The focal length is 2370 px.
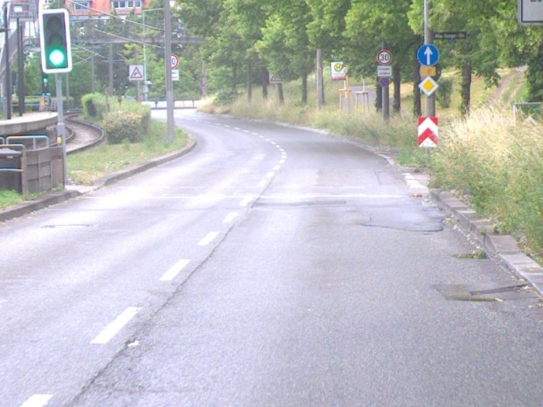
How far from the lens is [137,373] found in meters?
14.3

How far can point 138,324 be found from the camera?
57.1ft

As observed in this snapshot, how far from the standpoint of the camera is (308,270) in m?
23.3

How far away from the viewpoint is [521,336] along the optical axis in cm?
1664

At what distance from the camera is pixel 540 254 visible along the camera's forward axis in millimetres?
24527

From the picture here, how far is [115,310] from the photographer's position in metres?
18.7

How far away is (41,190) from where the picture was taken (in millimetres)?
40081

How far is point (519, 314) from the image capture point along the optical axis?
60.1ft

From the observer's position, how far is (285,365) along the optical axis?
14.5 meters
